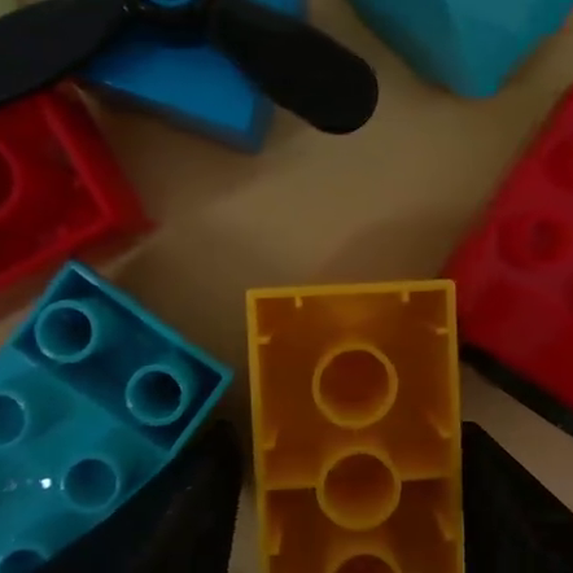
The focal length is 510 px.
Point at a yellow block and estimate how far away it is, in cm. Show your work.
Pixel: (355, 327)
Edges: (252, 433), (461, 425)
Size in the image = √((461 - 252)² + (433 - 425)²) = 209 px
True size ≈ 3.2 cm
Distance from the camera = focal length · true size / size in the image = 510 · 3.2 / 209 = 7.8 cm
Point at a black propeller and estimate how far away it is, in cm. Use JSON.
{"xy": [293, 60], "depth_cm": 7.5}
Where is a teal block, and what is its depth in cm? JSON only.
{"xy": [65, 405], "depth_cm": 7.8}
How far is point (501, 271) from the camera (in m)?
0.085
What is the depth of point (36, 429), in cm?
7.6
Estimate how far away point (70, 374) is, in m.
0.080
